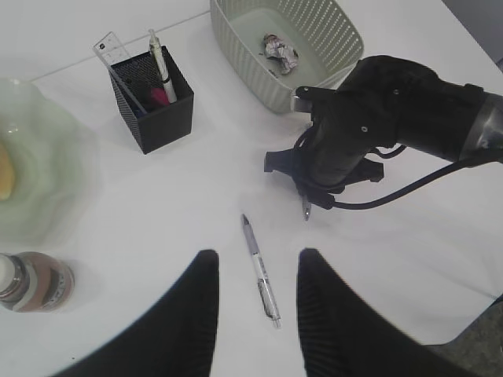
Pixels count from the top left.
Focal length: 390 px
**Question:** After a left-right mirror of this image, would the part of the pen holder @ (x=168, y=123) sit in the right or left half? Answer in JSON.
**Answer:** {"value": "right"}

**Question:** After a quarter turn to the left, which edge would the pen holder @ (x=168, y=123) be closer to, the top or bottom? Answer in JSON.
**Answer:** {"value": "bottom"}

